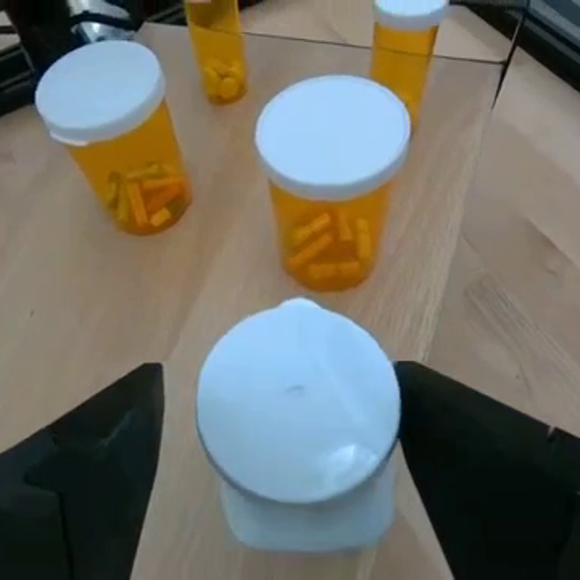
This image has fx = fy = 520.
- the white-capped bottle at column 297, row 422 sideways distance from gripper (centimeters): right: 0.2
